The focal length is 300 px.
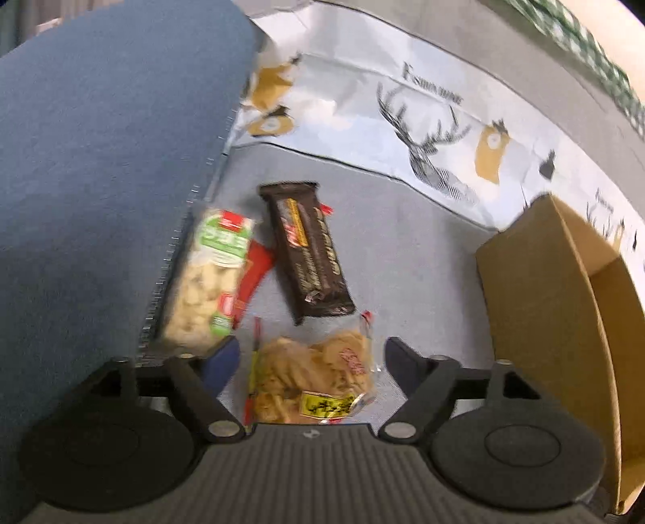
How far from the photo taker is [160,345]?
15.6 centimetres

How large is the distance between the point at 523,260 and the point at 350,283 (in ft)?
0.64

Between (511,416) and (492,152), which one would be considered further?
(492,152)

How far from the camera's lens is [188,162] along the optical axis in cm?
17.7

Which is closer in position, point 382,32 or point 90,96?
point 90,96

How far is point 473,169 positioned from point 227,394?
50.8 centimetres

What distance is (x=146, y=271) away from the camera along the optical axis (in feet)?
0.46

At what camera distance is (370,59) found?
14.12 inches

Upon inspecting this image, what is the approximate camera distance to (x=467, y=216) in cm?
37.8

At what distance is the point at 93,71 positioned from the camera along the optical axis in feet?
0.29

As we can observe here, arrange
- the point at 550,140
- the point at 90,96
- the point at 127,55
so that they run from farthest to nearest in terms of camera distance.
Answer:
the point at 550,140 > the point at 127,55 > the point at 90,96

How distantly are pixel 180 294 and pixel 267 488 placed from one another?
149 mm

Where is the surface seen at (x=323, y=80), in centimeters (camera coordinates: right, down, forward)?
(1.5, -28.5, 38.4)

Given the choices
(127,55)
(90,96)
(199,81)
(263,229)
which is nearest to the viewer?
(90,96)

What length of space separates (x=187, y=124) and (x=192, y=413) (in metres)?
0.16

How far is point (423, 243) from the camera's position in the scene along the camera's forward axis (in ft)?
1.03

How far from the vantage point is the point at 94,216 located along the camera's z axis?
0.09m

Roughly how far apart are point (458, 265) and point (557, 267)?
0.401ft

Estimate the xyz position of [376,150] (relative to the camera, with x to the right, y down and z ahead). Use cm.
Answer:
(8.6, -16.5, 38.4)

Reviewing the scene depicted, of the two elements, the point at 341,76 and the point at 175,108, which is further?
the point at 341,76

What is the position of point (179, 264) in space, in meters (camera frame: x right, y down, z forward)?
(-0.089, -0.004, 0.185)

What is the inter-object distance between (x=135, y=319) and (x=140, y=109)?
0.343ft

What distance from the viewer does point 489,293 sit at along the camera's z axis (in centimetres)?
30.6
